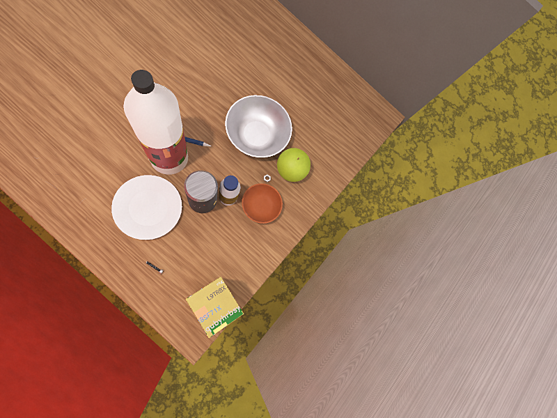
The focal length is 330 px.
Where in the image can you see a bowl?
(262,203)

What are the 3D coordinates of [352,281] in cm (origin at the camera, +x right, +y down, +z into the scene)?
(26.8, 26.3, 117.6)

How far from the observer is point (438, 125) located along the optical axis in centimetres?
212.2

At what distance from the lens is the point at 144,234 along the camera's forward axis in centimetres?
71.3

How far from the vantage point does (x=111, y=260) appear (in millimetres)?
700

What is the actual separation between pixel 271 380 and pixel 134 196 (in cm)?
77.3

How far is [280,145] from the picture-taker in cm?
80.5

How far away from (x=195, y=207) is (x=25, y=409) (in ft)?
1.539

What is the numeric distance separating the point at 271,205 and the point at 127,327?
1.026 metres

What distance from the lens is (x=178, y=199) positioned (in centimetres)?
74.1

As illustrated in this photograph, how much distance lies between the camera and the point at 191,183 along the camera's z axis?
2.121 feet

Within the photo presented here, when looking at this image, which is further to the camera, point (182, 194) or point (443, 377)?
point (182, 194)

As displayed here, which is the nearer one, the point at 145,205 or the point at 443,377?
the point at 443,377

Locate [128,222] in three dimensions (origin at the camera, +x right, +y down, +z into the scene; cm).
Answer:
(-32.9, 3.0, 71.4)

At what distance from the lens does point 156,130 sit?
0.544 m

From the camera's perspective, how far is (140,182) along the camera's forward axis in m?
0.735

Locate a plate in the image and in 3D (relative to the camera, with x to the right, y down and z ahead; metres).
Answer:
[146, 207], at (-0.298, -0.004, 0.734)

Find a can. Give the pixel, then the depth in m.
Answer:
(201, 191), 0.647 m

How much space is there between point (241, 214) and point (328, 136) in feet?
1.041

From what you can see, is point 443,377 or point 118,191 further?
point 118,191
